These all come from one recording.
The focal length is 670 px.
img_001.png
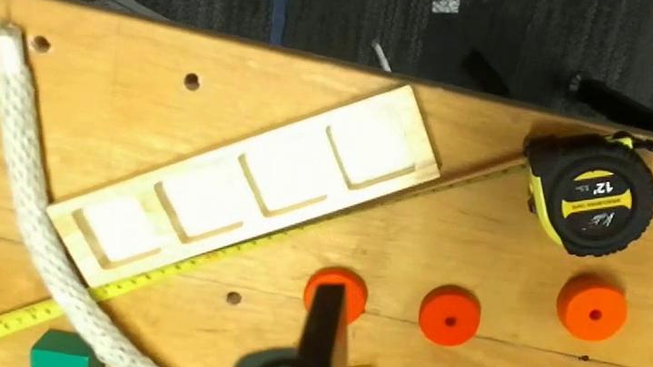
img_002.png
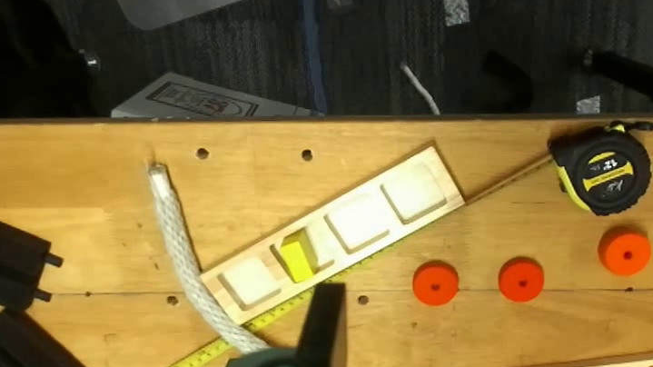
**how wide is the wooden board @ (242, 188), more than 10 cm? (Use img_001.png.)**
no

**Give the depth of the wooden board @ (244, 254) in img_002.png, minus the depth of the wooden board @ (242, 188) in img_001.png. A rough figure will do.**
16 cm

